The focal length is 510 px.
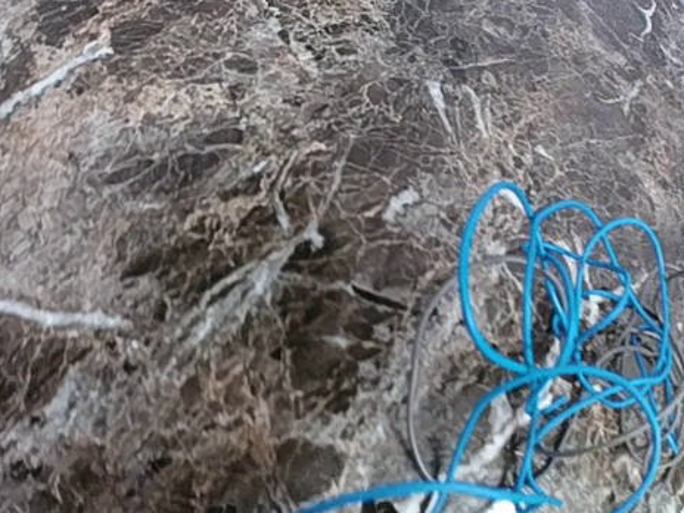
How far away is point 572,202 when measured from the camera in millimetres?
180

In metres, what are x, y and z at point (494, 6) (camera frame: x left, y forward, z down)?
(-0.076, 0.217, -0.119)

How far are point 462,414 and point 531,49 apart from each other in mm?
170

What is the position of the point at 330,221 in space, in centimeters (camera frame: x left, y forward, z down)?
(0.3, 14.1, -1.0)

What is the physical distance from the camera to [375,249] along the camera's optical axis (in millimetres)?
143

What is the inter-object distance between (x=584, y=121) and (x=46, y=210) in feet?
0.70

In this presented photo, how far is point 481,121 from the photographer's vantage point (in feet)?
0.59

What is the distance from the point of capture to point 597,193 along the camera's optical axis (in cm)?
19.0

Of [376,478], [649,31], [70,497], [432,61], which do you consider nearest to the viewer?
[70,497]

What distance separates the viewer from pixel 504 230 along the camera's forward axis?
16.3 centimetres

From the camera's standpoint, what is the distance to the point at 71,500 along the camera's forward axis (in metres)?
0.09

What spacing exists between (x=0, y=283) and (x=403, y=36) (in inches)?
6.38

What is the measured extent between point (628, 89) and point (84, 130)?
261 millimetres

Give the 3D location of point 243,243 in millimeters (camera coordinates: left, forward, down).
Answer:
(25, 130, -3)

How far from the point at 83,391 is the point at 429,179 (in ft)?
0.39

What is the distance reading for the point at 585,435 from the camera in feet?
0.48

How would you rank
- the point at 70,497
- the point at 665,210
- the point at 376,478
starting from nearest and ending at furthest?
the point at 70,497
the point at 376,478
the point at 665,210

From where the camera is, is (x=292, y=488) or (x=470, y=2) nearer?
(x=292, y=488)

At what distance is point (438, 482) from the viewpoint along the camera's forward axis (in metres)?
0.12

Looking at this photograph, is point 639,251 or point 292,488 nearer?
point 292,488

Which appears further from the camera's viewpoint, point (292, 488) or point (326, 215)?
point (326, 215)

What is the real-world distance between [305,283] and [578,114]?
0.16 metres

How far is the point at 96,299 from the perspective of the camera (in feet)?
0.36
